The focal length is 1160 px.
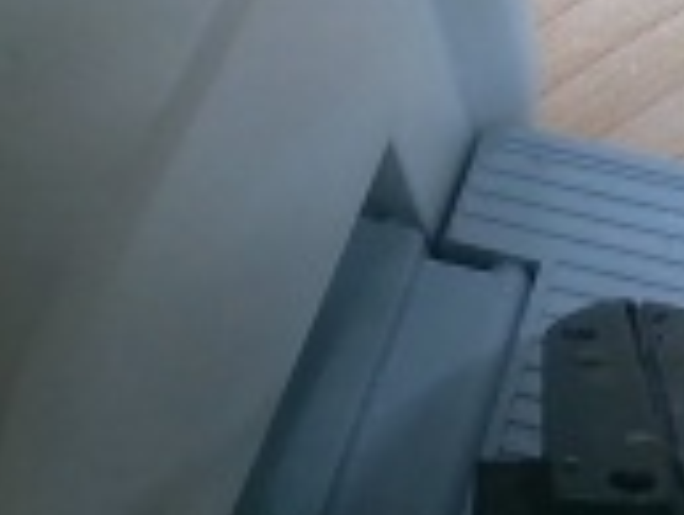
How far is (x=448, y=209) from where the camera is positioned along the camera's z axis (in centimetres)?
13.0

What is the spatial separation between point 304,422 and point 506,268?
27mm

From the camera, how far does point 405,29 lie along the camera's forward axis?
0.110m

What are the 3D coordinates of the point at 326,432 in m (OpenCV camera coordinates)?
(-0.001, 0.017, 0.115)

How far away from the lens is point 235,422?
0.093 m

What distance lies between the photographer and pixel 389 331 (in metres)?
0.119

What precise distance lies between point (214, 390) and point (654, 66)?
0.298 ft

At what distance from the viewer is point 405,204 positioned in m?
0.121

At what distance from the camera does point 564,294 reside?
12.0 cm

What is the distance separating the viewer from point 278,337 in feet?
0.312

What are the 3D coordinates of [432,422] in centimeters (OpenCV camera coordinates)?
(0.9, 1.6, 11.2)

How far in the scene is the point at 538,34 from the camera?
16.2 cm

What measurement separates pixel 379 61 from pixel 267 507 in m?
0.043

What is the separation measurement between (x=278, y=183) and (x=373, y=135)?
12 millimetres

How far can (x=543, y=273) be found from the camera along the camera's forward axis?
4.88 inches

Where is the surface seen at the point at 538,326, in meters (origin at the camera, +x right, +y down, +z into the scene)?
(0.018, 0.006, 0.106)

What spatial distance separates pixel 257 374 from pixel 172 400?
1.4cm
